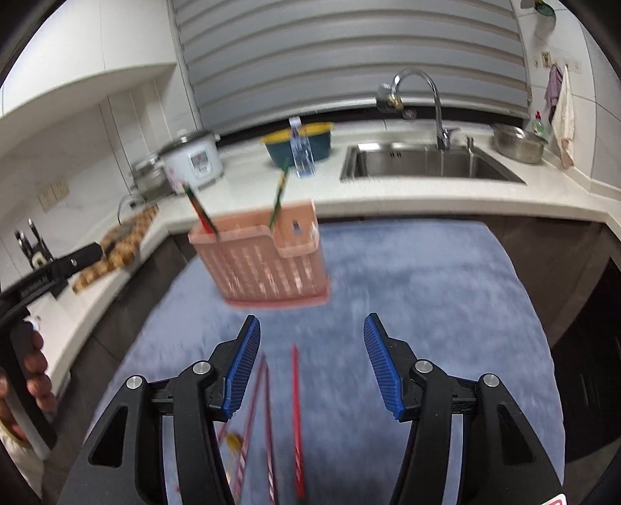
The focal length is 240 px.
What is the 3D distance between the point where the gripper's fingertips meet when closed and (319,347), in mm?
188

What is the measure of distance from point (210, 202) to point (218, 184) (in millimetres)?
189

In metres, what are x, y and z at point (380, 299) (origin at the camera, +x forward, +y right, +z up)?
(0.339, 0.100, -0.056)

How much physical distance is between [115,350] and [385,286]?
2.300ft

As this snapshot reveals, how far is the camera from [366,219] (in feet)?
1.772

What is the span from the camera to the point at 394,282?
359mm

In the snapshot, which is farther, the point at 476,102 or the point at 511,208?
the point at 476,102

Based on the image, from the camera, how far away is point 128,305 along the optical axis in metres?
0.536

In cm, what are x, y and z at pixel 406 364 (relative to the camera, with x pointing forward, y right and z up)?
(7.7, 3.4, -3.8)

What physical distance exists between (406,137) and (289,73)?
0.584m

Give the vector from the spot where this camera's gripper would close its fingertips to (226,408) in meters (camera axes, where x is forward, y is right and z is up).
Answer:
(-0.069, -0.027, -0.009)

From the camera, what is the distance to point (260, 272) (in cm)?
33.6

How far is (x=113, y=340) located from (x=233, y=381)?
0.675 metres

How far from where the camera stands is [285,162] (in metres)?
0.748

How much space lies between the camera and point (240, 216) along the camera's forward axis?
35.3 centimetres

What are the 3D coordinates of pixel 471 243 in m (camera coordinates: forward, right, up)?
(0.388, 0.306, 0.034)

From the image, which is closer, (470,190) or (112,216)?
(470,190)

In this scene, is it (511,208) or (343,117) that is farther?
(343,117)

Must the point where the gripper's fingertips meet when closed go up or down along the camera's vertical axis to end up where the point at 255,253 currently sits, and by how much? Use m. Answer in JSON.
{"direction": "up", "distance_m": 0.047}

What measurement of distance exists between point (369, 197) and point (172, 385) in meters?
0.514

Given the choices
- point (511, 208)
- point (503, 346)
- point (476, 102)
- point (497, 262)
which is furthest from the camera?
point (476, 102)

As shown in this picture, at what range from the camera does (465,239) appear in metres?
0.403

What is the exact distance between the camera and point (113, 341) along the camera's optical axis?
1.527 feet

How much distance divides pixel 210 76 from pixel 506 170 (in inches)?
51.97

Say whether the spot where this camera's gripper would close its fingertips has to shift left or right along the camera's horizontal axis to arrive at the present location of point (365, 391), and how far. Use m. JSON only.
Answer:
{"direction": "right", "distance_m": 0.058}

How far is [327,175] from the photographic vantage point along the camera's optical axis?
2.191 feet

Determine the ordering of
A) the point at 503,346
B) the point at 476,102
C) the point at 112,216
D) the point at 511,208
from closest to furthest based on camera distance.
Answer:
the point at 503,346 → the point at 511,208 → the point at 476,102 → the point at 112,216
